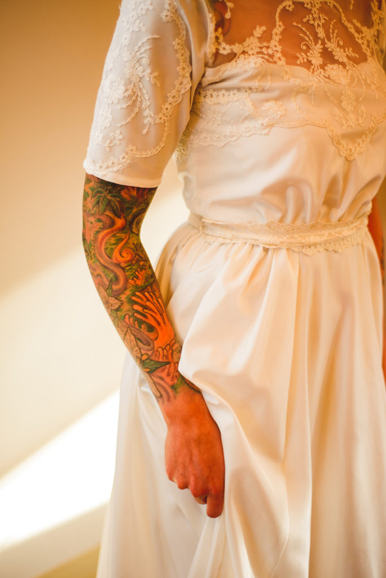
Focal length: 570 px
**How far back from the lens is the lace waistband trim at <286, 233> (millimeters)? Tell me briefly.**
That's 801 millimeters.

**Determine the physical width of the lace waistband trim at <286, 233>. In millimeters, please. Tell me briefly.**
Around 35 millimeters, I'd say.

